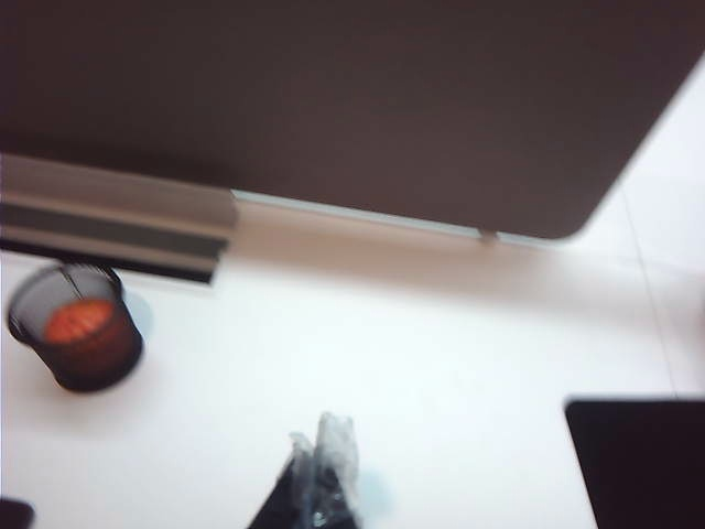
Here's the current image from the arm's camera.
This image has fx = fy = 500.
Which of these two is further from the camera: the spot at pixel column 357, row 281, the spot at pixel column 509, row 28? Answer in a sentence.
That would be the spot at pixel column 357, row 281.
What's the distance from my viewpoint to the cup at column 77, row 326? Answer in a sentence.
The camera is 43.9 cm from the cup at column 77, row 326.
How far away does the spot at pixel column 145, row 19 sit from the point where this was shot? Answer in a sentence.
I'd estimate 45.3 cm.
Find the depth of the spot at pixel column 637, row 101. Tell me briefly.
Around 45.0 cm.
Determine the distance from the cup at column 77, row 326 to the spot at pixel column 509, row 28. Tell me briefly.
About 44.5 cm apart.
